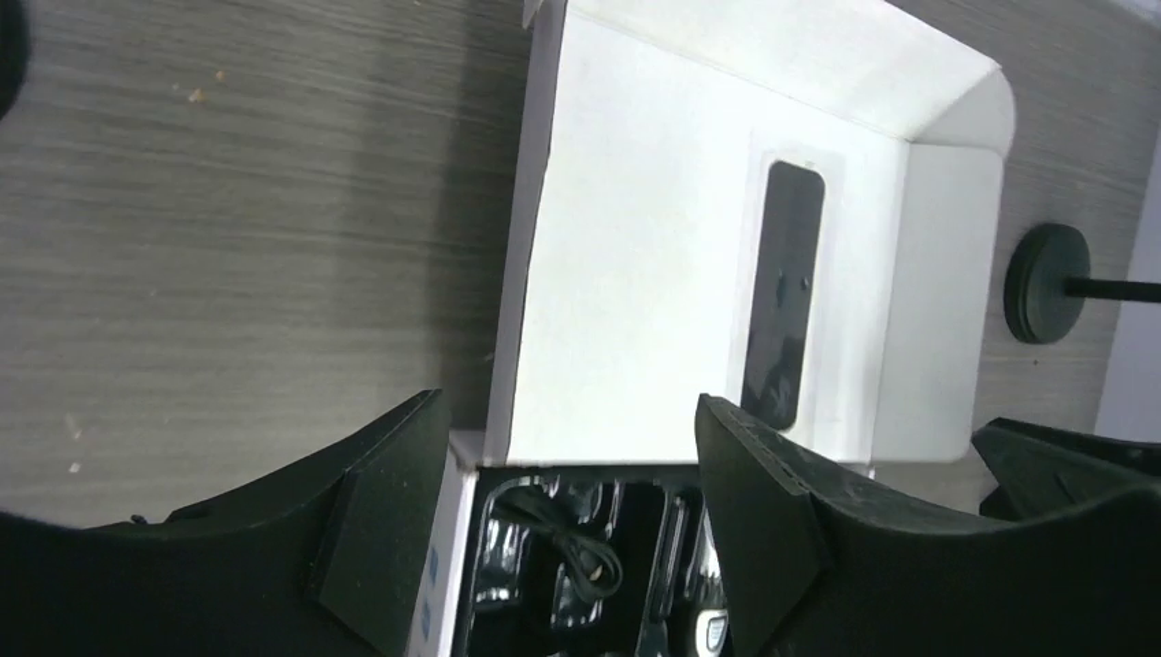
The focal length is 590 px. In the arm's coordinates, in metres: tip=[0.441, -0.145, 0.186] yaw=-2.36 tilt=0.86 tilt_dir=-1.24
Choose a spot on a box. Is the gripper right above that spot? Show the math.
Box: at (694, 92)
Where the gripper would land: (422, 329)
Offset right in the picture: about 0.126 m
Offset up in the picture: about 0.119 m
Picture right, in the arm's axes = (cos(yaw), sin(yaw)) = (cos(-2.36), sin(-2.36)) = (-0.710, -0.704)
Picture up, in the arm's axes = (-sin(yaw), cos(yaw)) = (0.704, -0.710)
Move = offset right * picture right + offset up * picture up = 0.126 * (-0.710, -0.704) + 0.119 * (0.704, -0.710) = (-0.006, -0.173) m
New position = tip + move = (0.441, -0.145) + (-0.006, -0.173) = (0.435, -0.318) m
Length of the move = sqrt((-0.006)^2 + (-0.173)^2) = 0.173 m
Lined up (within 0.02 m)? 0.173 >= 0.02, so no
